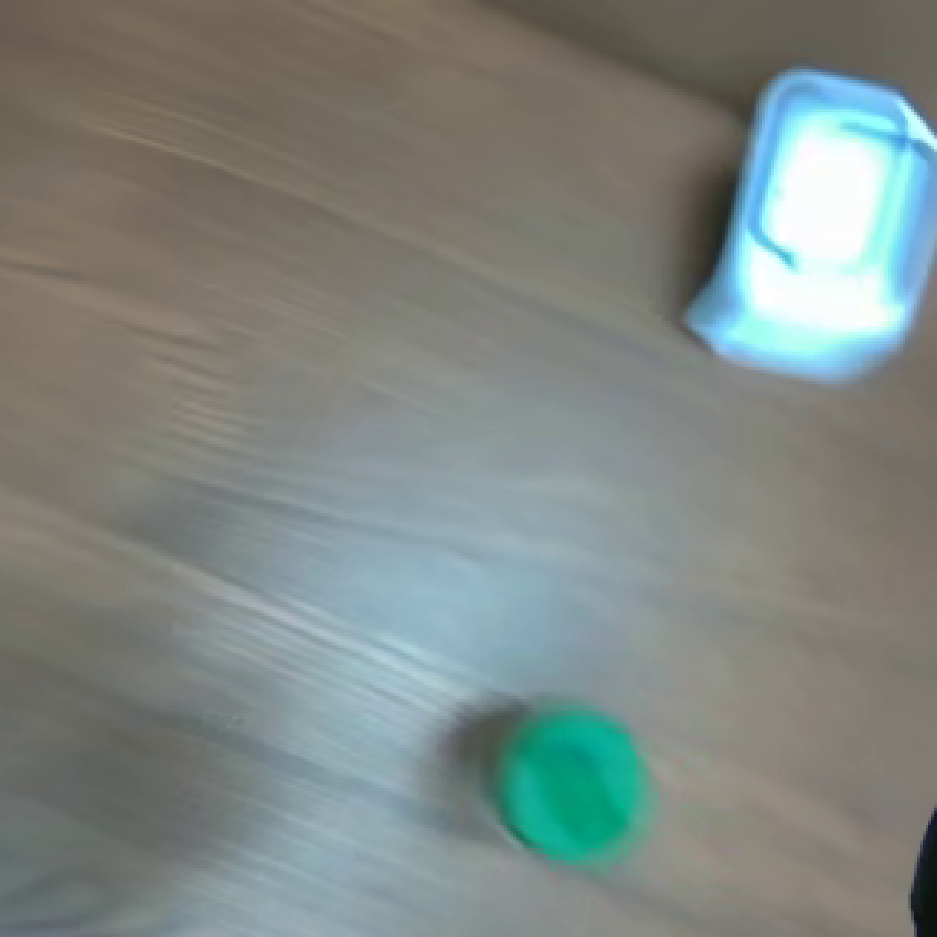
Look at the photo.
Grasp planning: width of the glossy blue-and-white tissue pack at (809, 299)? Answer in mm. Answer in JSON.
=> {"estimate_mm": 109}
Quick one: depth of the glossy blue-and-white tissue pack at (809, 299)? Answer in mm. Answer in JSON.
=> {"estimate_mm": 483}
